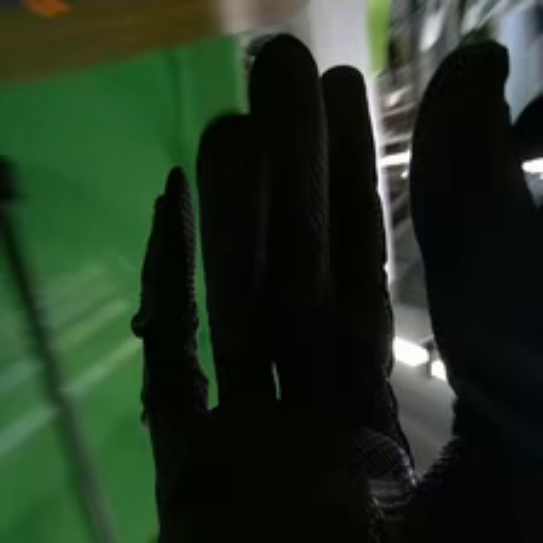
Would you say the spot at pixel (93, 236) sits under 18 in away from the camera? (yes/no)

no

Say how far the spot at pixel (18, 490) is from the spot at pixel (71, 173). (Unit: inches) A rough figure will do. Digits only.

28

Calculate the distance from the spot at pixel (93, 236) to the spot at pixel (83, 357). (Unit: inches) A rough figure will do. Digits only.

11

How far away does the spot at pixel (107, 299) sit from the point where this was shot in inches? A rough figure will do. Digits only.

47

Where along the depth axis is the spot at pixel (18, 490), counting from the camera in inches? A rough figure will do. Digits only.

41

